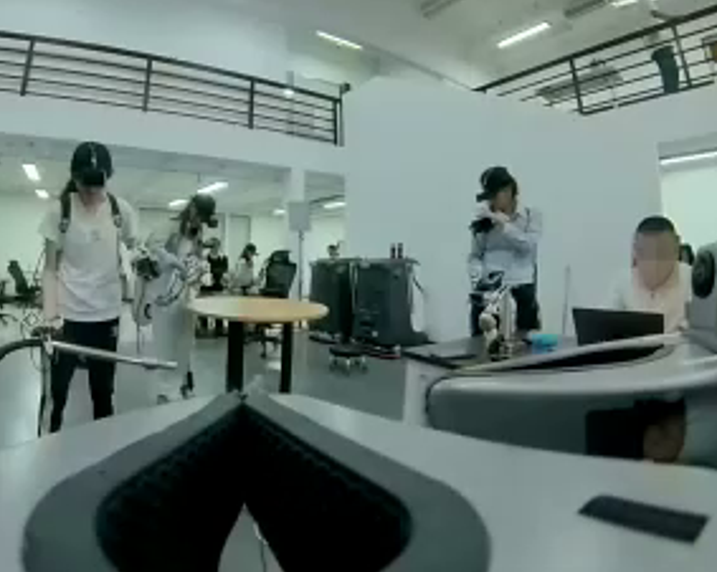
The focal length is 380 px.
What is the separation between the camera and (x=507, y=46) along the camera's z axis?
7603mm

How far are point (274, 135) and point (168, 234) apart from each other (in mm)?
3006

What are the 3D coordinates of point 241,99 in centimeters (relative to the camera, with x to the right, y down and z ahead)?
(-151.6, -256.9, 469.8)

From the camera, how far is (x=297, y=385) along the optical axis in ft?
10.806

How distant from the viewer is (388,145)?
16.652ft

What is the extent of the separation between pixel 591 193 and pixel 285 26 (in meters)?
4.891

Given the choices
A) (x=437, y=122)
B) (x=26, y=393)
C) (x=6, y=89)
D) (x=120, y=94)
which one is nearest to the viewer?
(x=26, y=393)

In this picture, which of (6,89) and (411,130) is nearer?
(6,89)

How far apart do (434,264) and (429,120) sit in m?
1.774

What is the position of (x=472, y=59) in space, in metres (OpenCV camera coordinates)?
(2.796, -4.856, 7.841)

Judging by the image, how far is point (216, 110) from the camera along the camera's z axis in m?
4.451

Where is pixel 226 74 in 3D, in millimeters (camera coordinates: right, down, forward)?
(-1661, -2849, 4423)

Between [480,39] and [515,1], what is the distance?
1.365 meters

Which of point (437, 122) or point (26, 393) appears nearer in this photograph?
point (26, 393)

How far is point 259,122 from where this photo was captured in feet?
16.294

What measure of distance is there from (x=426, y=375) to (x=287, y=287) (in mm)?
2997

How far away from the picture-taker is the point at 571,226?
12.403 feet

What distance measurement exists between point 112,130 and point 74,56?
3.558 ft

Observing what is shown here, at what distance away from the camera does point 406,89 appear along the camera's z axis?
15.761 ft

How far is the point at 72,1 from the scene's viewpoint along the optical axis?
2.952 meters

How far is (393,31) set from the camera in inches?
247.70

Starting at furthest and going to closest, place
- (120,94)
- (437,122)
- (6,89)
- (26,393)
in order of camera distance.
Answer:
(437,122) > (120,94) > (6,89) > (26,393)
